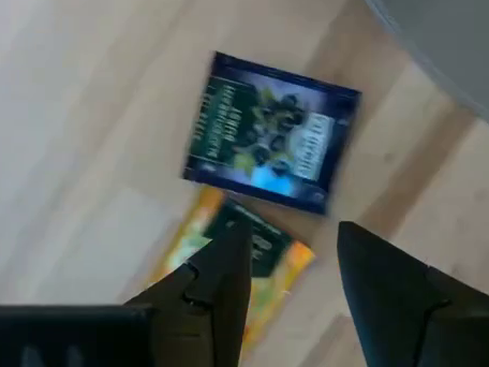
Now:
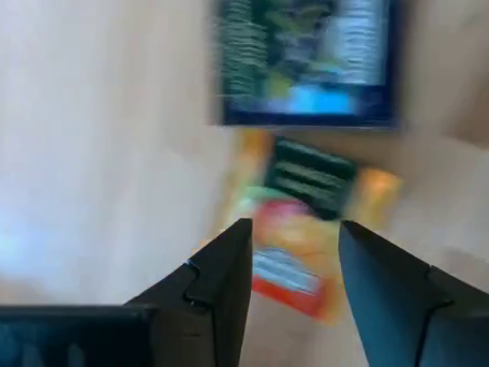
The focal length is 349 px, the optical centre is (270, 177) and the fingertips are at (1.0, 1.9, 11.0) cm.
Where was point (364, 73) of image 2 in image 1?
[310, 171]
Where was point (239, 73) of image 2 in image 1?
[215, 143]
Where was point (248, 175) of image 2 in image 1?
[199, 225]
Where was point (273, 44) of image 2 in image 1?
[251, 131]
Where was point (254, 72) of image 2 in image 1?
[228, 146]
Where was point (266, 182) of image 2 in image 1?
[212, 235]
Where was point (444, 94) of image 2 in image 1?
[359, 201]
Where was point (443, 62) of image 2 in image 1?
[363, 179]
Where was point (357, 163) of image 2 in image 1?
[286, 236]
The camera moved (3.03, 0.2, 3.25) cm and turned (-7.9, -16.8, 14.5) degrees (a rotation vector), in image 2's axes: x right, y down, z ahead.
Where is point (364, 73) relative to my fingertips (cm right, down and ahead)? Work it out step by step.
In image 1: (310, 171)
Lens distortion: small
With the camera's turn undone = (310, 171) rotated by (7.9, 16.8, -14.5) degrees = (411, 95)
Shift in x = 411 - 364 = 47 px
Pixels from centre = 411 - 270 = 141 px
Depth = (focal length * move right - pixels from centre * move ahead) / shift = (349 * 3.03 - 141 * 3.25) / 47 = (1057.47 - 458.25) / 47 = 599.22 / 47 = 12.7 cm
Right of the camera = (x - centre x) * depth / focal length = (364 - 270) * 12.7 / 349 = 3.4 cm
Down from the camera = (y - centre y) * depth / focal length = (73 - 177) * 12.7 / 349 = -3.8 cm
From the fingertips = (right, down, depth) - fingertips = (3.4, -3.8, 12.7) - (1.0, 1.9, 11.0) = (2.4, -5.7, 1.7) cm
Would closing now pinch that exact spot? no
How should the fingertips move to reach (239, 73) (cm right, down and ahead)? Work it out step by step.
In image 1: (215, 143)
Lens distortion: small
With the camera's turn undone = (215, 143) rotated by (7.9, 16.8, -14.5) degrees = (304, 96)
Shift in x = 304 - 239 = 65 px
Pixels from centre = 304 - 270 = 34 px
Depth = (focal length * move right - pixels from centre * move ahead) / shift = (349 * 3.03 - 34 * 3.25) / 65 = (1057.47 - 110.5) / 65 = 946.97 / 65 = 14.6 cm
Right of the camera = (x - centre x) * depth / focal length = (239 - 270) * 14.6 / 349 = -1.3 cm
Down from the camera = (y - centre y) * depth / focal length = (73 - 177) * 14.6 / 349 = -4.4 cm
From the fingertips = (right, down, depth) - fingertips = (-1.3, -4.4, 14.6) - (1.0, 1.9, 11.0) = (-2.3, -6.3, 3.6) cm
Would closing now pinch that exact spot? no
